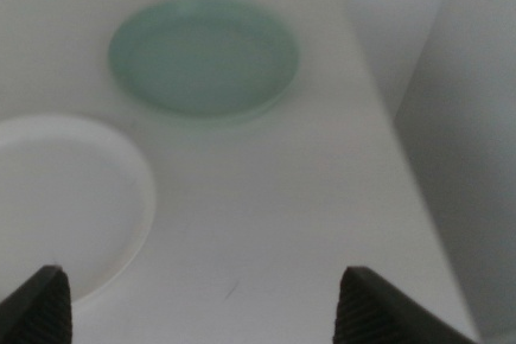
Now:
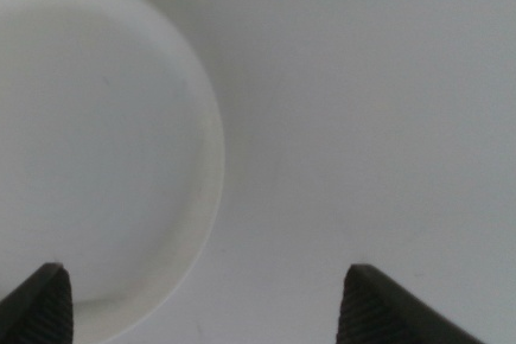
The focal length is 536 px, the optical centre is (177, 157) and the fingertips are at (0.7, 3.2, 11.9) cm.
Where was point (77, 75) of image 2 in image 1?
[71, 171]
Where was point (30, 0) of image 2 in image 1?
[49, 131]
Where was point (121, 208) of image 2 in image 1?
[87, 245]
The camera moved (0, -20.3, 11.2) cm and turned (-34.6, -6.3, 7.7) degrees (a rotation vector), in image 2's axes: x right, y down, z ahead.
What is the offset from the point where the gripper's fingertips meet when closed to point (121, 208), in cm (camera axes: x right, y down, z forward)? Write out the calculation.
Same point in image 1: (87, 245)
Lens distortion: small
With the camera's turn undone = (87, 245) rotated by (34.6, 6.3, -7.7) degrees = (133, -86)
Disparity in y = -86 - 208 = -294 px
Pixels from centre = -86 - 157 = -243 px
Depth = (focal length · move down - pixels from centre · move ahead) / disparity = (536 · (-20.3) - (-243) · 11.2) / (-294) = (-10880.8 - (-2721.6)) / (-294) = -8159.2 / (-294) = 27.8 cm
Right of the camera = (x - centre x) · depth / focal length = (121 - 177) · 27.8 / 536 = -2.9 cm
Down from the camera = (y - centre y) · depth / focal length = (208 - 157) · 27.8 / 536 = 2.6 cm
From the fingertips = (right, down, depth) - fingertips = (-2.9, 2.6, 27.8) - (0.7, 3.2, 11.9) = (-3.6, -0.6, 15.9) cm
Is that point where the fingertips would close? no
